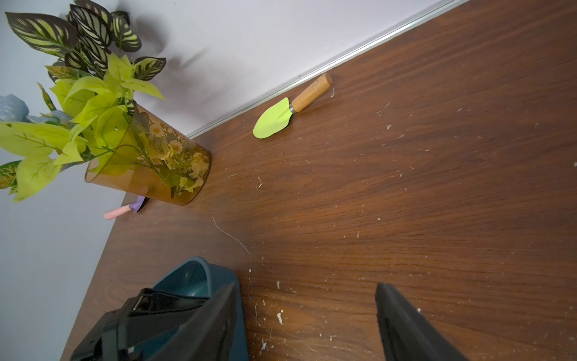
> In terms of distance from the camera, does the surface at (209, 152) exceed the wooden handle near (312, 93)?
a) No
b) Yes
b)
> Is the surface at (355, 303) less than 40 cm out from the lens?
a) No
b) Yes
b)
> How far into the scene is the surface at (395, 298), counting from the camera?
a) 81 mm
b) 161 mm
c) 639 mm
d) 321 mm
a)
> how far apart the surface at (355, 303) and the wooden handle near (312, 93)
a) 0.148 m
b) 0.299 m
b)
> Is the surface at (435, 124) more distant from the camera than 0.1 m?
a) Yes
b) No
a)
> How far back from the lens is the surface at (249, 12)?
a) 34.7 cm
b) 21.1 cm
a)
